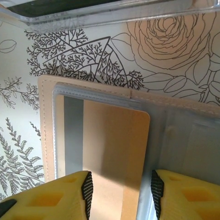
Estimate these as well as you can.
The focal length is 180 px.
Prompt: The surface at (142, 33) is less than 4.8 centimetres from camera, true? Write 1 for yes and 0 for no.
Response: 0

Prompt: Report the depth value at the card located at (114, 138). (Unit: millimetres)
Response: Approximately 90 millimetres.

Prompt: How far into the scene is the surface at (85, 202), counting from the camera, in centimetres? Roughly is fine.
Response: Approximately 8 centimetres.

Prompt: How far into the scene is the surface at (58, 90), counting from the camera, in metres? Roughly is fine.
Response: Approximately 0.10 metres.

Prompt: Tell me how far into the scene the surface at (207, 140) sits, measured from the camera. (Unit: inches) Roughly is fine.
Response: Approximately 3 inches.

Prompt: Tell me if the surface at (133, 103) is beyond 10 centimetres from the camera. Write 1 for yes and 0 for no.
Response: 0

